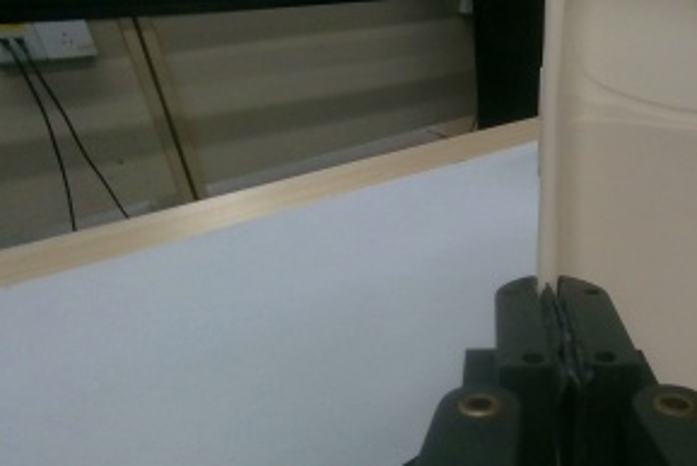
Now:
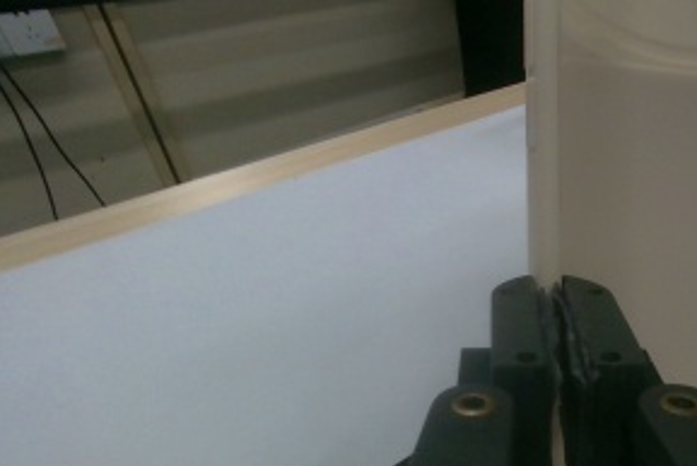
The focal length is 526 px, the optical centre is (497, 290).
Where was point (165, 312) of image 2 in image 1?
[212, 315]
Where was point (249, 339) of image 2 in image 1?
[292, 344]
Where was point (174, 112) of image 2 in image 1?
[194, 120]
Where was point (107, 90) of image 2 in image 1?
[132, 96]
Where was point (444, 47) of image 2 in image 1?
[460, 71]
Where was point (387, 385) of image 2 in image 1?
[421, 393]
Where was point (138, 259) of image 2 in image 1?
[184, 264]
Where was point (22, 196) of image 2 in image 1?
[42, 195]
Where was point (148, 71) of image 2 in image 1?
[173, 79]
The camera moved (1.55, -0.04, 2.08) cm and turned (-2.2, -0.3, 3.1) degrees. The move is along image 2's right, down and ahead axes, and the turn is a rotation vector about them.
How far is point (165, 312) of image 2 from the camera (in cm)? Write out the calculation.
Match in image 1: (212, 315)
Lens distortion: small
Without the rotation = (212, 315) rotated by (2.2, 0.3, -3.1) degrees = (217, 310)
Parallax in x = 217 - 165 = 52 px
Pixels from centre = 217 - 497 = -280 px
Depth = (focal length * move right - pixels from centre * move ahead) / parallax = (526 * 1.55 - (-280) * 2.08) / 52 = (815.3 - (-582.4)) / 52 = 1397.7 / 52 = 26.9 cm
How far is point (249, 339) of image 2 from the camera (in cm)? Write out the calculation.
Match in image 1: (292, 344)
Lens distortion: small
Without the rotation = (292, 344) rotated by (2.2, 0.3, -3.1) degrees = (299, 334)
Parallax in x = 299 - 249 = 50 px
Pixels from centre = 299 - 497 = -198 px
Depth = (focal length * move right - pixels from centre * move ahead) / parallax = (526 * 1.55 - (-198) * 2.08) / 50 = (815.3 - (-411.84)) / 50 = 1227.14 / 50 = 24.5 cm
